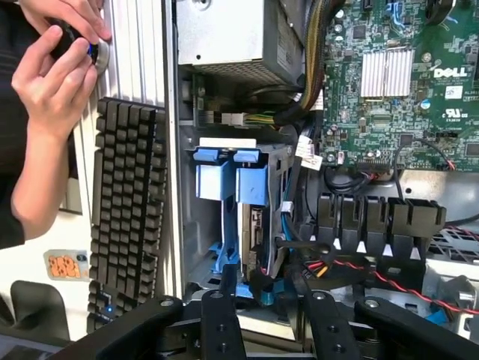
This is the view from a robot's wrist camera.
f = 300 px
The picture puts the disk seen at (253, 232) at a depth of 22.8 centimeters.
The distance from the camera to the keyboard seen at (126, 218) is 42.6 centimeters.
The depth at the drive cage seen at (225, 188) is 23.2 centimeters.
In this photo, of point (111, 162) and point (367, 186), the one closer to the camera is point (367, 186).
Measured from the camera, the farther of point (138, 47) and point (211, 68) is point (138, 47).
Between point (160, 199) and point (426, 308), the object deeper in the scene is point (160, 199).
